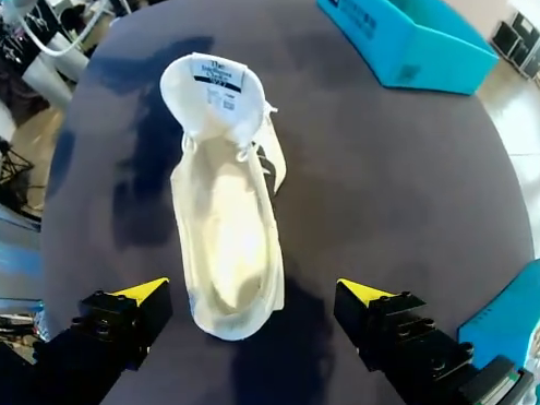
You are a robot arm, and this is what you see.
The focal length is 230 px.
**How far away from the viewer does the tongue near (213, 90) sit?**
Roughly 14.6cm

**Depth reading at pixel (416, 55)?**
Roughly 25.0cm

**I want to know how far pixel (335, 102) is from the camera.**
Roughly 31.6cm

